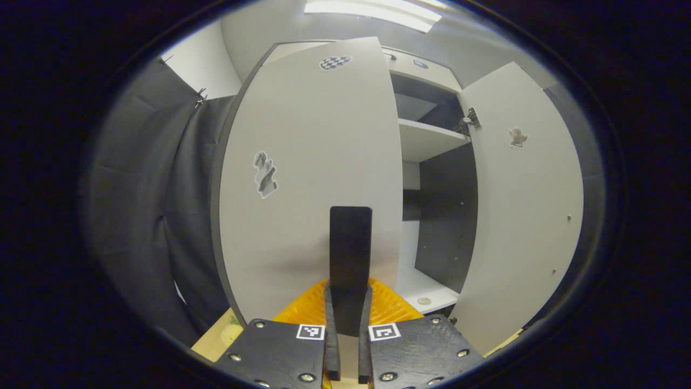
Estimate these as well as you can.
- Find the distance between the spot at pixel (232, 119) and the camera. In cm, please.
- The spot at pixel (232, 119) sits 21.4cm from the camera.
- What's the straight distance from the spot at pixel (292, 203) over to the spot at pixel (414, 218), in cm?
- The real-world distance between the spot at pixel (292, 203) and the spot at pixel (414, 218) is approximately 50.0cm.
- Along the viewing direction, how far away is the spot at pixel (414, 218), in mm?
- From the lens, the spot at pixel (414, 218) is about 588mm away.
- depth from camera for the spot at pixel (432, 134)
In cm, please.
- The estimated depth of the spot at pixel (432, 134) from the camera is 33.7cm.
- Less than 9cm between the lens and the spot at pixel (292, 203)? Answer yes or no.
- No.
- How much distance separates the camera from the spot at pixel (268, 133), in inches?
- The distance between the lens and the spot at pixel (268, 133) is 8.7in.
